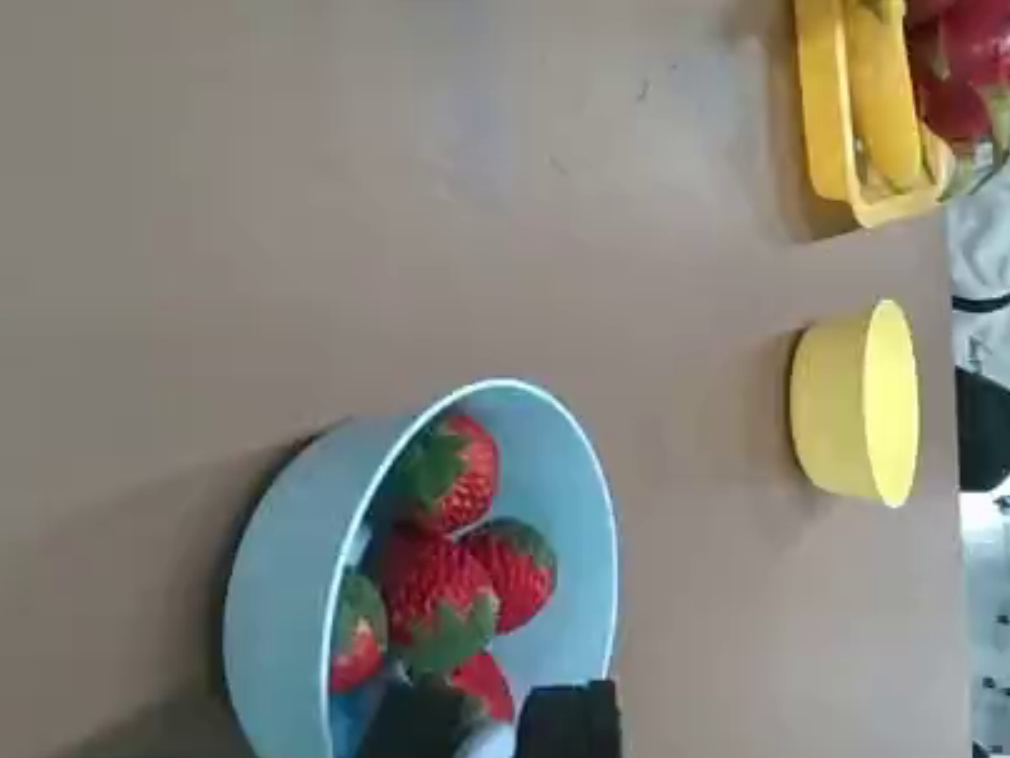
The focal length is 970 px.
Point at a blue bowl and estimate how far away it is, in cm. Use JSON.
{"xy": [311, 529], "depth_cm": 20.2}
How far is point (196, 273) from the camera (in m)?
0.22
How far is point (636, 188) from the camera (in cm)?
40.0
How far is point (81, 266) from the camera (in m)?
0.20
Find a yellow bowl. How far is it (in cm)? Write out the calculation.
Location: (856, 371)
Opposite edges: (853, 318), (853, 496)
Apparent size = 496 - 318 = 178 px
Physical size: about 9.7 cm
Distance from the camera = focal length * physical size / apparent size = 970 * 9.7 / 178 = 52.9 cm
